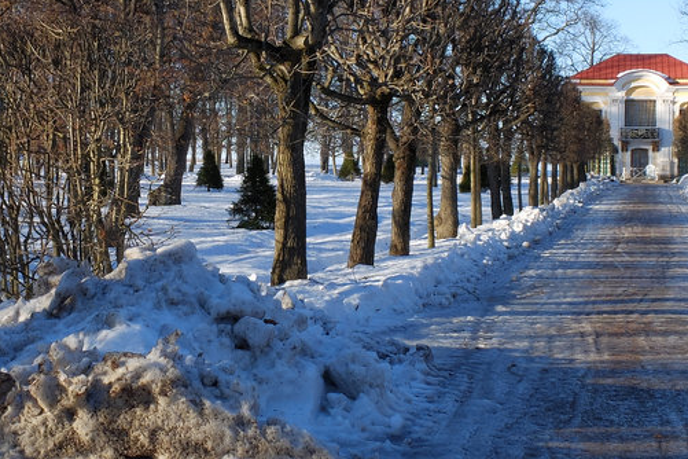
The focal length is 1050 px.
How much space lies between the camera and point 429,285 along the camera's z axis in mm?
14497

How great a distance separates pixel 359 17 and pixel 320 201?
24.7 meters

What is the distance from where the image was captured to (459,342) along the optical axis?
1085 cm

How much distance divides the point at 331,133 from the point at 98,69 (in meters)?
49.1

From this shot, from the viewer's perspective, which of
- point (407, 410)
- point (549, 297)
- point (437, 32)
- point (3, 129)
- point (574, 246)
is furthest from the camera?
point (574, 246)

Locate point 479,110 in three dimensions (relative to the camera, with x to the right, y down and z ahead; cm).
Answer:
(290, -261, 2364)

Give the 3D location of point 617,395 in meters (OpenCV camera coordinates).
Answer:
(2.07, 1.27, 8.62)

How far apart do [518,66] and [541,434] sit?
18.5 meters

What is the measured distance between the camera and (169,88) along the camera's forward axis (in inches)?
788

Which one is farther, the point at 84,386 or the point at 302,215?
the point at 302,215

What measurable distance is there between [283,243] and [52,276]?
519 centimetres

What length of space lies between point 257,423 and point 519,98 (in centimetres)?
2298

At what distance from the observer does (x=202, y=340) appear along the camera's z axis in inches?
271

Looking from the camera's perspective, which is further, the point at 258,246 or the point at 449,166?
the point at 449,166

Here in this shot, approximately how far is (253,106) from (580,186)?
41.9 m

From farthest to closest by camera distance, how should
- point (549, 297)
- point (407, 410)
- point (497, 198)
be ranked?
1. point (497, 198)
2. point (549, 297)
3. point (407, 410)

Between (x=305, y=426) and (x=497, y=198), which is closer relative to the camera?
(x=305, y=426)

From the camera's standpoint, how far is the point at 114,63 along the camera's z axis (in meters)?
10.8

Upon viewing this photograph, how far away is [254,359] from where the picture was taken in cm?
697

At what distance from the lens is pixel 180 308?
7.25 m

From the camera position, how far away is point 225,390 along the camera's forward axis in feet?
20.7

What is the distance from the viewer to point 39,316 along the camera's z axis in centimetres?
744

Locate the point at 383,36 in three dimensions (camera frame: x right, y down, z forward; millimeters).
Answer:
(577, -2921, 16059)
